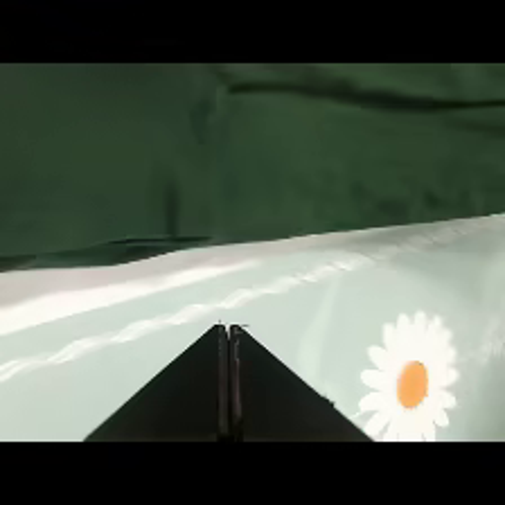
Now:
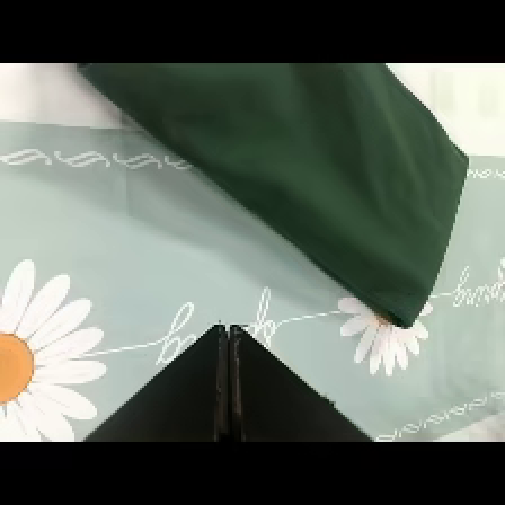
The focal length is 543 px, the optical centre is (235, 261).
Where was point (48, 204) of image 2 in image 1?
[54, 407]
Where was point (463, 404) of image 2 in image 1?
out of view
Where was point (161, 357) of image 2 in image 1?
out of view
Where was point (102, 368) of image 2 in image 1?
out of view
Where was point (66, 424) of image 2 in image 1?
out of view
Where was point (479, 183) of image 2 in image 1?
out of view
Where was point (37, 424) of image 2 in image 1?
out of view
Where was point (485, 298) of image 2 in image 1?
out of view
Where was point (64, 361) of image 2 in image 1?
out of view
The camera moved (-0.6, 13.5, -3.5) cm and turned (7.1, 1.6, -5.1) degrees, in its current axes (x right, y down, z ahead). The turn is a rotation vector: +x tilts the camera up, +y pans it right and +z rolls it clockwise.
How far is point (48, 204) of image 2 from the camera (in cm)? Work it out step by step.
In image 1: (54, 407)
Lens distortion: small
Corrected for the turn = (54, 407) rotated by (-7.1, -1.6, 5.1) degrees = (13, 465)
Disparity in y = 465 - 204 = 261 px
Pixels from centre = 465 - 261 = 204 px
Depth = (focal length · move down - pixels from centre · move ahead) / disparity = (543 · 13.5 - 204 · (-3.5)) / 261 = (7330.5 - (-714)) / 261 = 8044.5 / 261 = 30.8 cm
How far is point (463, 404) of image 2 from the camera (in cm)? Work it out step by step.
In image 1: out of view, so can't triangulate
Estimated depth ≈ 51.8 cm
